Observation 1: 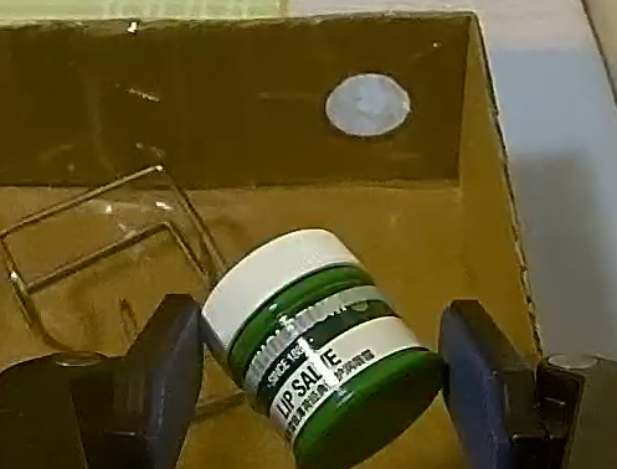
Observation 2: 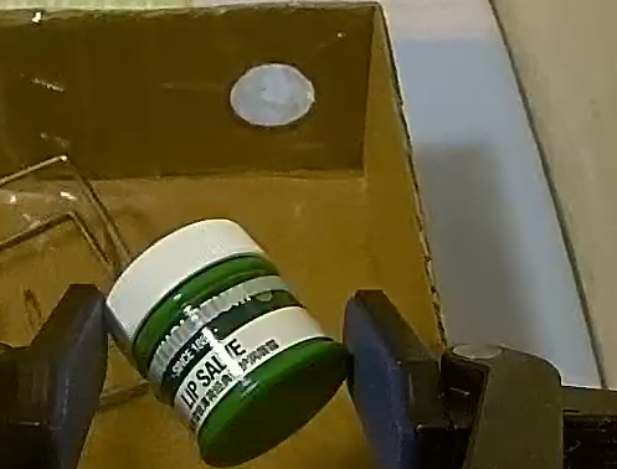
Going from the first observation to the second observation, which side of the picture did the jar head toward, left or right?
left
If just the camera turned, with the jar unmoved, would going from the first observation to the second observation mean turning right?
yes
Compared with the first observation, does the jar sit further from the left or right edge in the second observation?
right
